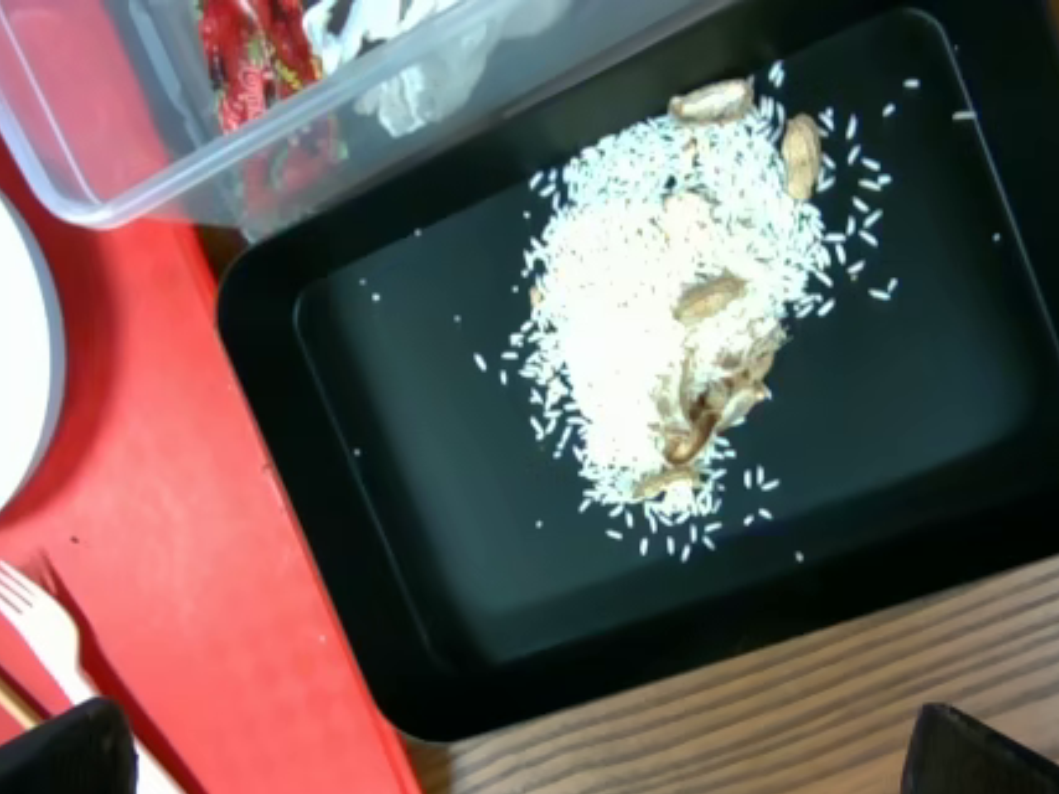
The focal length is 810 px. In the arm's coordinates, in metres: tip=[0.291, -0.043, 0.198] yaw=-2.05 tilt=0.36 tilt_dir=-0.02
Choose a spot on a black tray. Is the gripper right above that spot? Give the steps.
Black tray: at (975, 435)
Where the gripper would land: (612, 480)
Gap right in the image ~ 0.122 m
Gap up in the image ~ 0.019 m
Image right, in the arm's axes = (cos(yaw), sin(yaw)) = (cos(-2.05), sin(-2.05)) = (-0.461, -0.887)
Image up, in the arm's axes = (-sin(yaw), cos(yaw)) = (0.887, -0.461)
Move = gap right * image right + gap up * image up = 0.122 * (-0.461, -0.887) + 0.019 * (0.887, -0.461) = (-0.039, -0.117) m
Goal = tip + move = (0.291, -0.043) + (-0.039, -0.117) = (0.252, -0.160) m
Length of the move = sqrt((-0.039)**2 + (-0.117)**2) = 0.123 m
Lined up (within 0.02 m)? 0.123 >= 0.02, so no
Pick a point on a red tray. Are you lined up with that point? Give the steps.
Red tray: at (155, 517)
Where the gripper would land: (612, 480)
Gap right in the image ~ -0.190 m
Gap up in the image ~ -0.023 m
Image right, in the arm's axes = (cos(yaw), sin(yaw)) = (cos(-2.05), sin(-2.05)) = (-0.461, -0.887)
Image up, in the arm's axes = (-sin(yaw), cos(yaw)) = (0.887, -0.461)
Move = gap right * image right + gap up * image up = -0.190 * (-0.461, -0.887) + (-0.023) * (0.887, -0.461) = (0.067, 0.179) m
Goal = tip + move = (0.291, -0.043) + (0.067, 0.179) = (0.358, 0.136) m
Length of the move = sqrt(0.067**2 + 0.179**2) = 0.191 m
Lined up (within 0.02 m)? 0.191 >= 0.02, so no
